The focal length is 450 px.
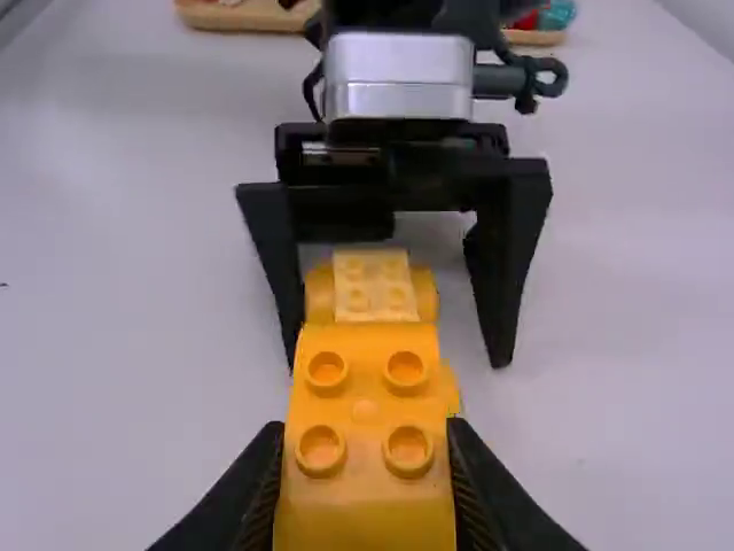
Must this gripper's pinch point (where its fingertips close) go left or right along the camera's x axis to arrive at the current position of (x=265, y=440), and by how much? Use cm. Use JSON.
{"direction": "left", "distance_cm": 1.9}

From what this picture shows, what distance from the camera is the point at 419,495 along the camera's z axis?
0.270 feet

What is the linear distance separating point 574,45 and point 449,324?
38.4 centimetres

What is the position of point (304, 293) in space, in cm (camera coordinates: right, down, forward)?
(-2.6, 0.5, 18.3)

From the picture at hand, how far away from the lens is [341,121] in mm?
132

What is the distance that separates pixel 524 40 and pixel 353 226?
0.33 meters

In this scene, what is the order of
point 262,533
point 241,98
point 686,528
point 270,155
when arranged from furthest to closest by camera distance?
point 241,98
point 270,155
point 686,528
point 262,533

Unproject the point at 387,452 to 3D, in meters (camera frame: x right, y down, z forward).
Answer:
(0.003, 0.032, 0.084)

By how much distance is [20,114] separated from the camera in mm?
306

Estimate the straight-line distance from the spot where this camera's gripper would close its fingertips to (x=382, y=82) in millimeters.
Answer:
95

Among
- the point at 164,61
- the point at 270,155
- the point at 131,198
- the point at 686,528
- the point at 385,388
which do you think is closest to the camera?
the point at 385,388

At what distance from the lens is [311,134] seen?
186 millimetres

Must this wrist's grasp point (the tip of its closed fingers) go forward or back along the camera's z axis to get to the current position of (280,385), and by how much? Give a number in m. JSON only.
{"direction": "forward", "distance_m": 0.099}

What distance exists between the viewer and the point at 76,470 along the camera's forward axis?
0.17m

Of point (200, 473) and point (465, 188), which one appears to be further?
point (465, 188)

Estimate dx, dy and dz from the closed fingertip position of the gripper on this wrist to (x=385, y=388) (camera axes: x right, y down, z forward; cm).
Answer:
(0.3, -1.2, 0.1)

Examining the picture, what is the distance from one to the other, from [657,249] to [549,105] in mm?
163

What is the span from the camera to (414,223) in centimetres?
26.5

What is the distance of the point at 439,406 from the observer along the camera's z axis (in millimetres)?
93

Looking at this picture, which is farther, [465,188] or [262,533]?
[465,188]

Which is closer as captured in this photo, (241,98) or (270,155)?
(270,155)

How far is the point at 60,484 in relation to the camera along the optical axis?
16.3cm

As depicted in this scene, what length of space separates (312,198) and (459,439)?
14.7cm

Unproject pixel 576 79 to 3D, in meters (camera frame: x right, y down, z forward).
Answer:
(0.186, -0.180, 0.399)

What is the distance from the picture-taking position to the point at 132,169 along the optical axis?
0.28m

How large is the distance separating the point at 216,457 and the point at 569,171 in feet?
0.92

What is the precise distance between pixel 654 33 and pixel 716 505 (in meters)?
0.50
